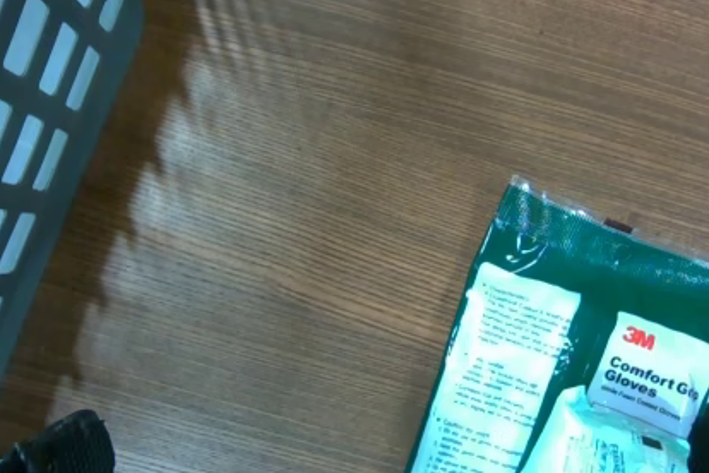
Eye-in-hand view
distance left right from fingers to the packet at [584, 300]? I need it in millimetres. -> 90 millimetres right
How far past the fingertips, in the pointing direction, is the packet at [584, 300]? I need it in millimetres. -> About 163 millimetres
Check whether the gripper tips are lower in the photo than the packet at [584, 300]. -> Yes
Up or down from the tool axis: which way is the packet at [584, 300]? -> Down
